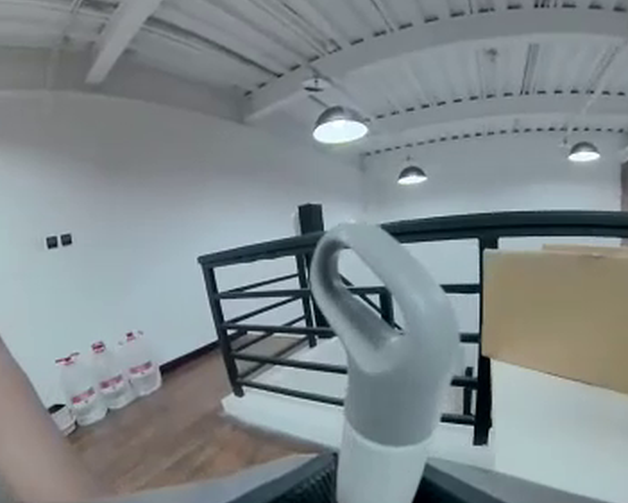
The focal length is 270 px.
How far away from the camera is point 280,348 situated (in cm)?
221.2

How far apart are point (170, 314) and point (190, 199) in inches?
47.12

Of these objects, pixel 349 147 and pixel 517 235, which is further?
pixel 349 147

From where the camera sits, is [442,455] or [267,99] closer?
[442,455]

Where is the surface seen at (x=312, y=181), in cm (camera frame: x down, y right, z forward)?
(-118.7, -4.6, 476.2)

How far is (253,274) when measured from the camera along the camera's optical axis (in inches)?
141.16

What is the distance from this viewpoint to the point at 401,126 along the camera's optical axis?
4.27 metres

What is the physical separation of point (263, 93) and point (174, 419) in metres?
3.50

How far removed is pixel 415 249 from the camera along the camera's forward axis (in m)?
5.80

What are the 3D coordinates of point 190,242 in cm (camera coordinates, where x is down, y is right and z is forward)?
(-12.8, -131.0, 292.0)

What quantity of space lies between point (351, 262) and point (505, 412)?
201.58 inches

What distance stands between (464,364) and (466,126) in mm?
4645

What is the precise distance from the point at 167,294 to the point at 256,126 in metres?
2.44

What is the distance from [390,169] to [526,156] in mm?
2925

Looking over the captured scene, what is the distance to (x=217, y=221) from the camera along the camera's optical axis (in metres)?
3.22

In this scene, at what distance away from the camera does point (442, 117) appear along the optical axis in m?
3.87

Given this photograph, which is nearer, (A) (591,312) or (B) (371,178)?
(A) (591,312)

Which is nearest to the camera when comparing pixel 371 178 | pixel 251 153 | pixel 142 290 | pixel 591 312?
pixel 591 312

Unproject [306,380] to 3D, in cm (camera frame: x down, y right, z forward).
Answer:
(98.5, -8.5, 195.3)

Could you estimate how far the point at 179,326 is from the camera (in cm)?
269.8

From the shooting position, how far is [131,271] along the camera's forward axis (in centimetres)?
238.4

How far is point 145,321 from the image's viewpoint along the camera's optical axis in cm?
242.1

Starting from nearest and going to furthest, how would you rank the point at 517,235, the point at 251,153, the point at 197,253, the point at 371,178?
1. the point at 517,235
2. the point at 197,253
3. the point at 251,153
4. the point at 371,178
